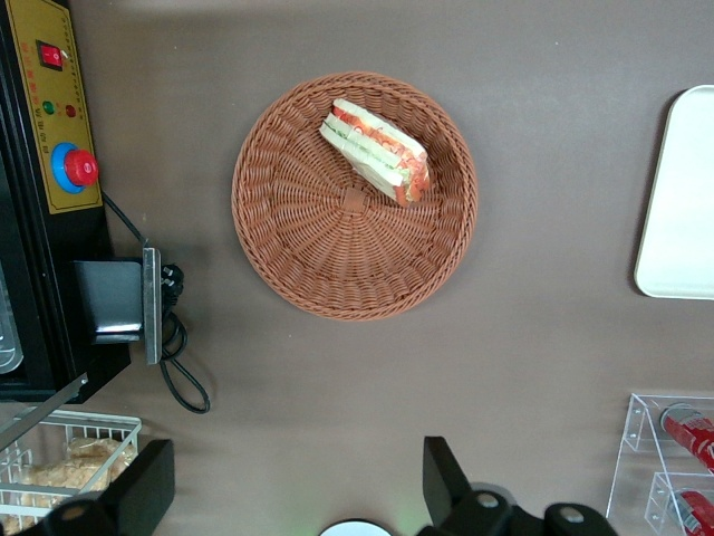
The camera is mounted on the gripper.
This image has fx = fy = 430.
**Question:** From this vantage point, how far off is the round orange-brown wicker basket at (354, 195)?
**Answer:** Around 0.545 m.

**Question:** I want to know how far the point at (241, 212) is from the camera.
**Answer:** Around 0.521 m.

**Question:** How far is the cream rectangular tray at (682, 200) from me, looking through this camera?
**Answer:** Around 0.551 m.

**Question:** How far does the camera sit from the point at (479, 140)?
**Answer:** Around 0.543 m.

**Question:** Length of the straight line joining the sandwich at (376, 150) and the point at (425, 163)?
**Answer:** Around 0.053 m.

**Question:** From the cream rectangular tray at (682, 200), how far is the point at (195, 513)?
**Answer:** Around 0.852 m.

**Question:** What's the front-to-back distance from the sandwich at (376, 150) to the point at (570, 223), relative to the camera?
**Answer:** Around 0.117 m.

